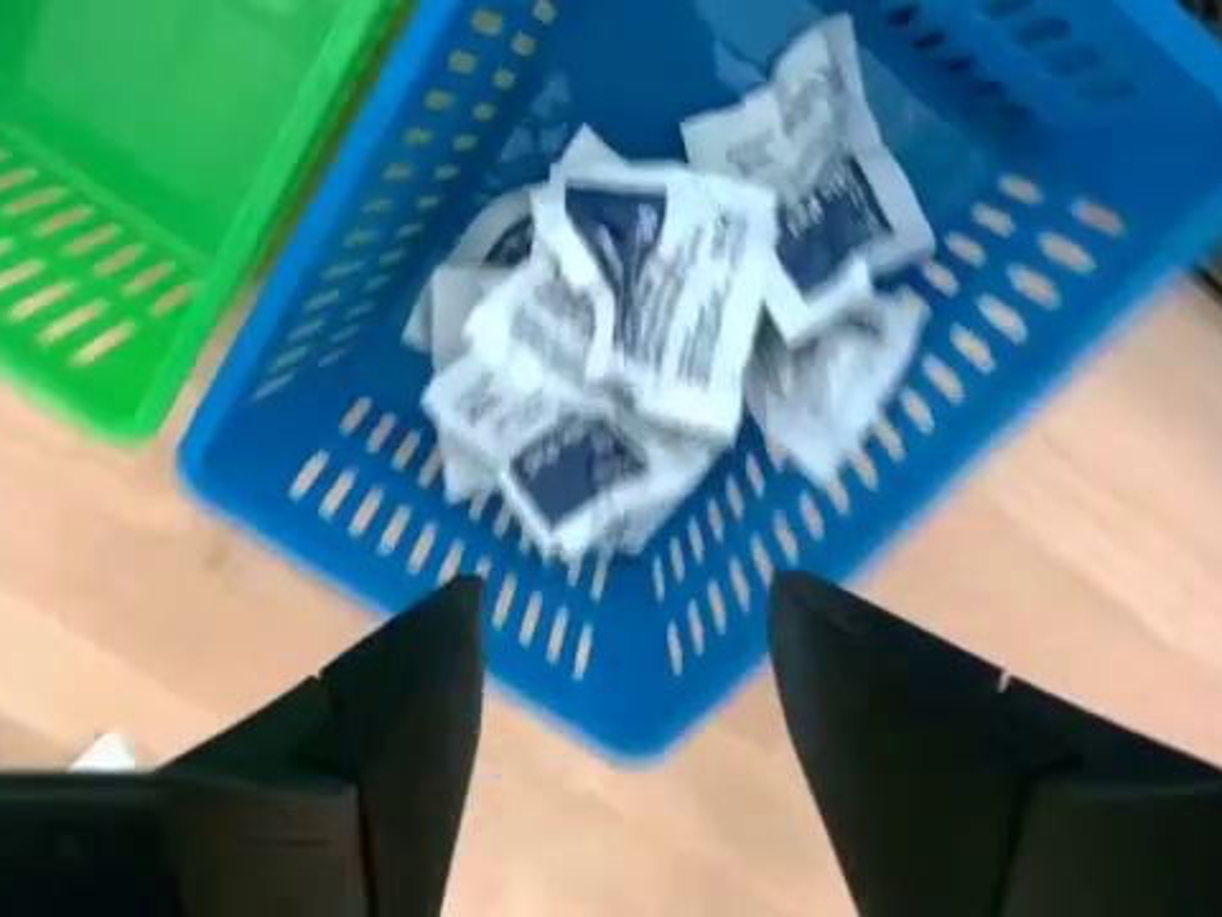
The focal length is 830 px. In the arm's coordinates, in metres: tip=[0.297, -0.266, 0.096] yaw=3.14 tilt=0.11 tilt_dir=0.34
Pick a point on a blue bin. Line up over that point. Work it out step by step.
Blue bin: pixel (1154, 115)
Where the gripper would land: (629, 440)
Offset right in the image: about 0.076 m
Offset up in the image: about 0.061 m
Image right, in the arm's axes = (cos(yaw), sin(yaw)) = (cos(3.14), sin(3.14)) = (-1.000, 0.002)
Image up, in the arm's axes = (-sin(yaw), cos(yaw)) = (-0.002, -1.000)
Move = offset right * image right + offset up * image up = 0.076 * (-1.000, 0.002) + 0.061 * (-0.002, -1.000) = (-0.076, -0.061) m
Goal = tip + move = (0.297, -0.266) + (-0.076, -0.061) = (0.221, -0.327) m
Length of the move = sqrt((-0.076)^2 + (-0.061)^2) = 0.097 m
Lined up to begin with (within 0.02 m)? 0.097 >= 0.02, so no
